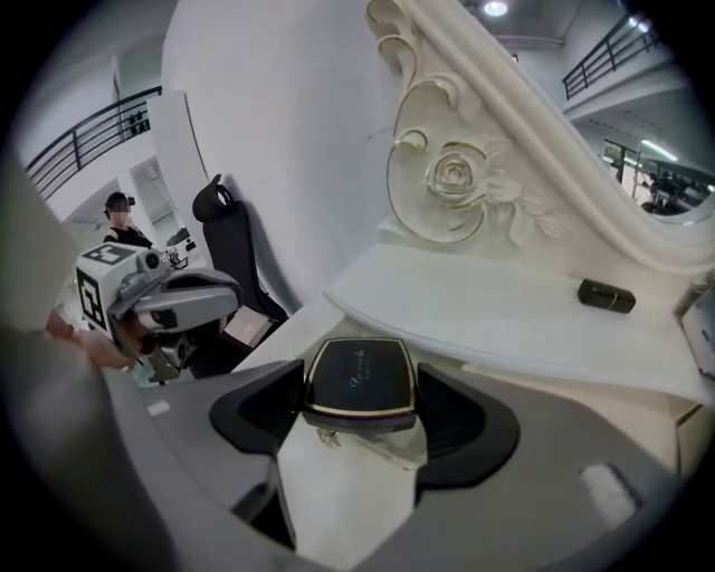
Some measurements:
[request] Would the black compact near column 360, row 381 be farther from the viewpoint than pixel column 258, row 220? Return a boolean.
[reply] False
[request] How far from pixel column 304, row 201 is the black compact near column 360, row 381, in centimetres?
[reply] 39.4cm
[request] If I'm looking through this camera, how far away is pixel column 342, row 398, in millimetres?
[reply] 91mm
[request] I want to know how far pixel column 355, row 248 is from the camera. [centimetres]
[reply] 35.6cm
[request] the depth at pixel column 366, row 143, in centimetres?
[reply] 20.9cm
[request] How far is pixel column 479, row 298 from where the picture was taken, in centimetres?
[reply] 13.8cm
